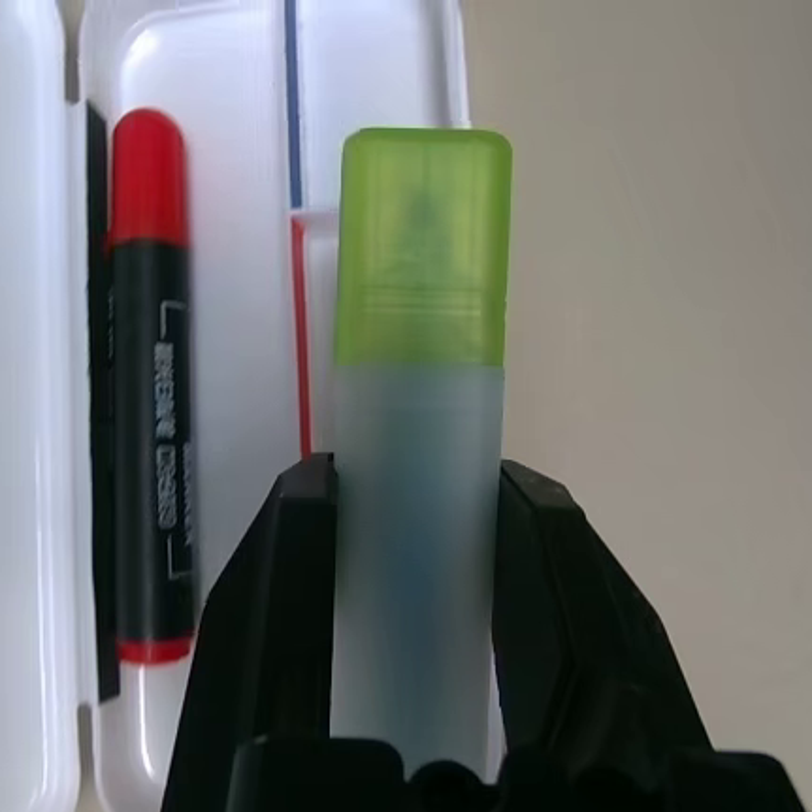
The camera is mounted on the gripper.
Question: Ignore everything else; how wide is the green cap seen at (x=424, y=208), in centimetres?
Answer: 2.5 centimetres

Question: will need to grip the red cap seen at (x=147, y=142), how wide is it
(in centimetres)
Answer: 1.6 centimetres

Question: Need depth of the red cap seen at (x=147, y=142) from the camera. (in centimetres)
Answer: 16.9 centimetres

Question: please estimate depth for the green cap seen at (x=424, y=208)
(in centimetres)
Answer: 11.0 centimetres

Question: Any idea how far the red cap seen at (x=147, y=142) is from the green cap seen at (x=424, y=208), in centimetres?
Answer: 9.0 centimetres

